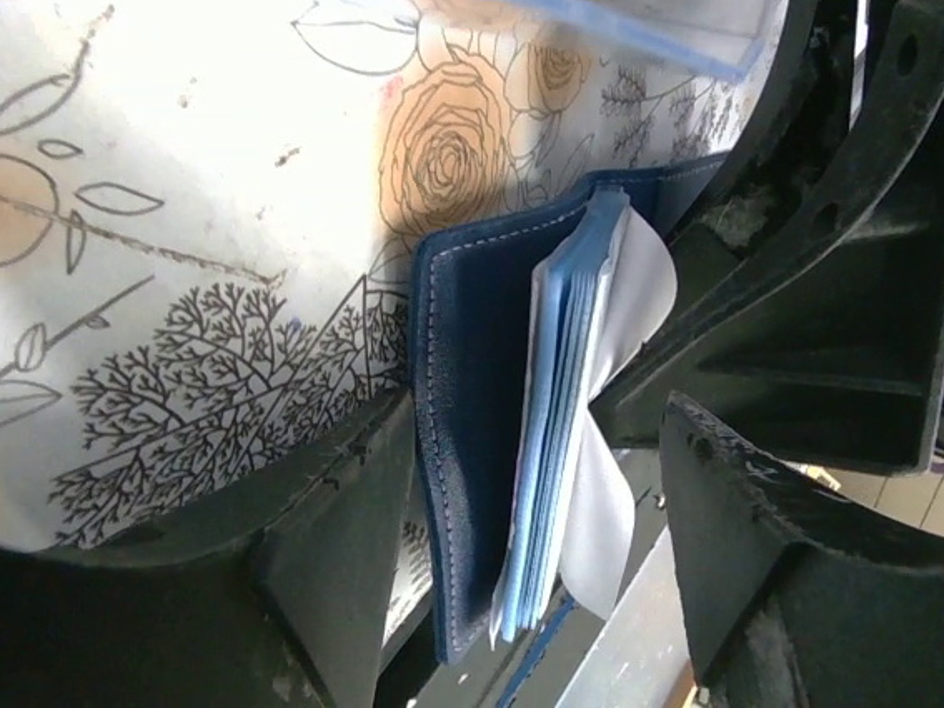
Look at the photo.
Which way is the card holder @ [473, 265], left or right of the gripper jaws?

Left

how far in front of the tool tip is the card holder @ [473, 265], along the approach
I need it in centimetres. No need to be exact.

2 centimetres

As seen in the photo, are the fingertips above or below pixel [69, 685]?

Above

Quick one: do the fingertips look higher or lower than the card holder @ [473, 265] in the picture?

Lower

